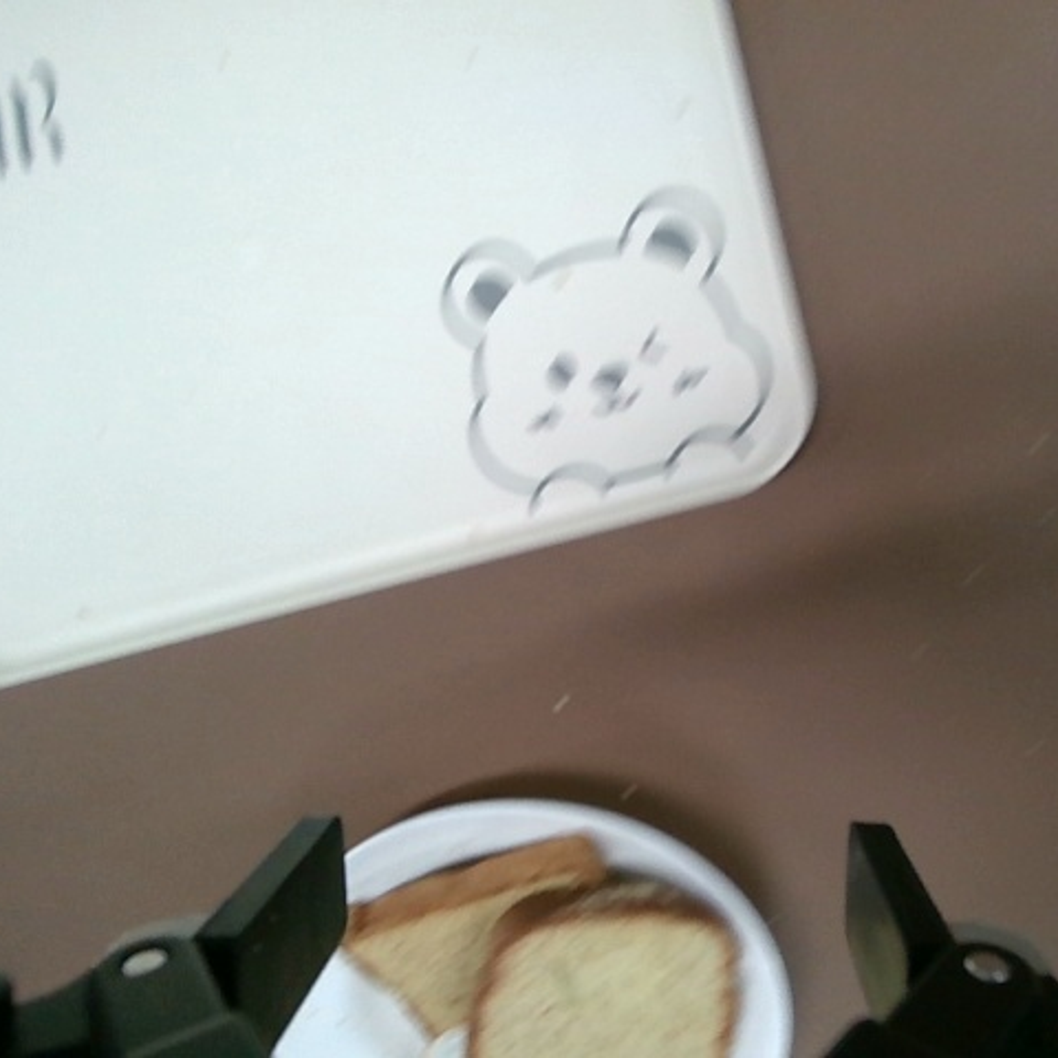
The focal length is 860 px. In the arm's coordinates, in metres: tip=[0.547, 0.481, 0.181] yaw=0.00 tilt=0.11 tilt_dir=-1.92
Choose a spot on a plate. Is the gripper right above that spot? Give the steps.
Plate: at (349, 1019)
Spot straight below the gripper: (646, 576)
Error right in the picture ≈ -0.135 m
Error up in the picture ≈ -0.197 m
Picture right, in the arm's axes = (cos(yaw), sin(yaw)) = (cos(0.00), sin(0.00)) = (1.000, 0.000)
Picture up, in the arm's axes = (-sin(yaw), cos(yaw)) = (0.000, 1.000)
Move = error right × picture right + error up × picture up = -0.135 × (1.000, 0.000) + (-0.197) × (0.000, 1.000) = (-0.135, -0.197) m
New position = tip + move = (0.547, 0.481) + (-0.135, -0.197) = (0.412, 0.284) m
Distance to move = √((-0.135)² + (-0.197)²) = 0.239 m
Lined up (within 0.02 m)? 0.239 ≥ 0.02, so no
